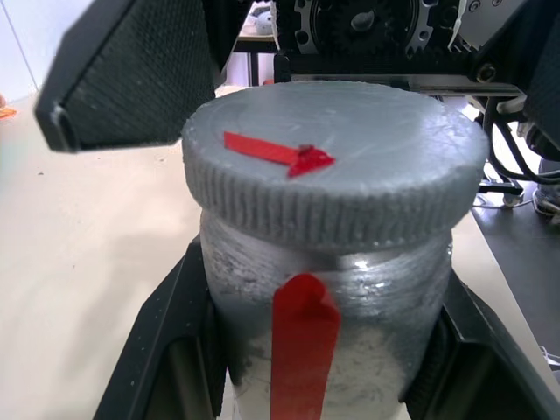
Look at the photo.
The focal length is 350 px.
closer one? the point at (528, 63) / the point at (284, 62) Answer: The point at (528, 63).
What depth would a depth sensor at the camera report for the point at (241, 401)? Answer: Around 7.2 cm.
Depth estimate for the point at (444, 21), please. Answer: Around 9.8 cm.
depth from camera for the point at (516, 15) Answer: Around 8.3 cm.
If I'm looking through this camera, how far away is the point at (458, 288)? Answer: Around 6.7 cm.
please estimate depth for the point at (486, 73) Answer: Around 9.5 cm.
